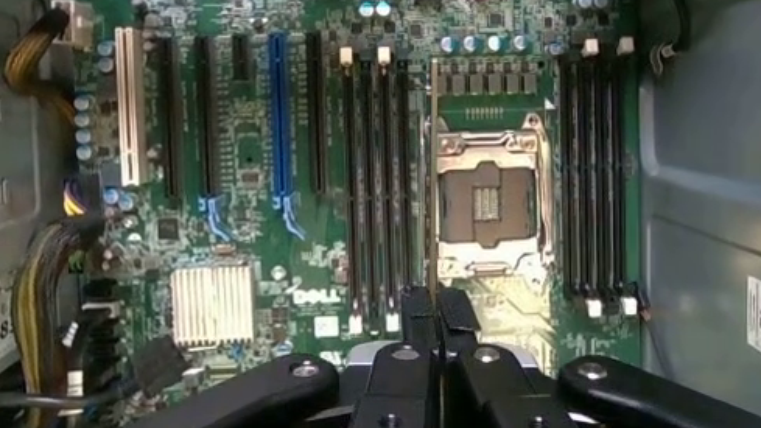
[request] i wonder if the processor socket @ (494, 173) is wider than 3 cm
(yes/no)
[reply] yes
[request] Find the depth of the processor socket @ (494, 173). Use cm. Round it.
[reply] About 35 cm.
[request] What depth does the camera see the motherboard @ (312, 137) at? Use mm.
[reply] I'd estimate 341 mm.
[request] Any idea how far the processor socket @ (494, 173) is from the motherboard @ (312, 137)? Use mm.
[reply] Somewhere around 106 mm.
